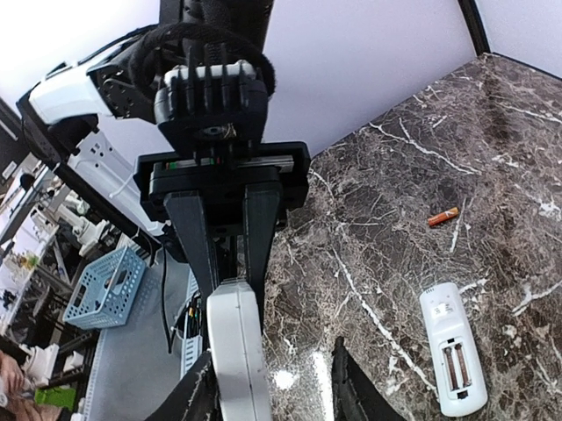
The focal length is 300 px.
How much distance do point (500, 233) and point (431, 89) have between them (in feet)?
1.26

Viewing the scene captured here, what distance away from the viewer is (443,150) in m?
0.42

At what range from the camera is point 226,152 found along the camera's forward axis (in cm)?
15.3

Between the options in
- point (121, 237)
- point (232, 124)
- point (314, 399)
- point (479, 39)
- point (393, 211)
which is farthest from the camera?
point (121, 237)

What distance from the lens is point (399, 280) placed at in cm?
33.9

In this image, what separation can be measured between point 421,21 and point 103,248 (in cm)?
141.0

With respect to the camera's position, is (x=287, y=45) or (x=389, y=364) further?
(x=287, y=45)

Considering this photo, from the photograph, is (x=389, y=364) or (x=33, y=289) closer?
(x=389, y=364)

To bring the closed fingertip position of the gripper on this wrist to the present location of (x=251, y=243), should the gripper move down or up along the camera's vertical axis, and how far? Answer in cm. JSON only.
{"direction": "up", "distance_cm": 3.6}

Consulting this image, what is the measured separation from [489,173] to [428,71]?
0.36 metres

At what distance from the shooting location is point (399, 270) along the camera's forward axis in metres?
0.35

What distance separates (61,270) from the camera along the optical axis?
2845mm

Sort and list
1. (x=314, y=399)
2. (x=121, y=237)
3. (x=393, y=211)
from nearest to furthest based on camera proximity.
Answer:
(x=314, y=399), (x=393, y=211), (x=121, y=237)

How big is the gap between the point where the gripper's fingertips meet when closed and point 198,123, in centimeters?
8.3

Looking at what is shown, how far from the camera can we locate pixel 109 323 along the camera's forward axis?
65.2 cm

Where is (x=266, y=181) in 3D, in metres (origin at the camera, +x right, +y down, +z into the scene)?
(-0.003, -0.015, 0.156)

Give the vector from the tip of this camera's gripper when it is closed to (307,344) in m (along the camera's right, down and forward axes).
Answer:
(0.045, 0.118, 0.263)

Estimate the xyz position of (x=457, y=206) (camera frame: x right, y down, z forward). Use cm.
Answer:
(24.6, -0.6, 34.8)

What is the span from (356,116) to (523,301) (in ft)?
1.69

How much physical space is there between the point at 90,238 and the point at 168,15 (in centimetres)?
128.8

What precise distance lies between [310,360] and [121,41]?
16.07 inches

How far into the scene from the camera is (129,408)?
0.45 m

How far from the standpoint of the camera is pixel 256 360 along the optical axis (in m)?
0.08

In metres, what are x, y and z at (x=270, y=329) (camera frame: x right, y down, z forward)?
(-0.004, 0.169, 0.408)

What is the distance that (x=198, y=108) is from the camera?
0.274ft

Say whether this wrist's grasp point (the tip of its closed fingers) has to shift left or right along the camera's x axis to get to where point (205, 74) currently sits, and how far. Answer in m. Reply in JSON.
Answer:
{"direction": "left", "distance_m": 0.020}

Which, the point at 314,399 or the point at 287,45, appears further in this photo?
the point at 287,45
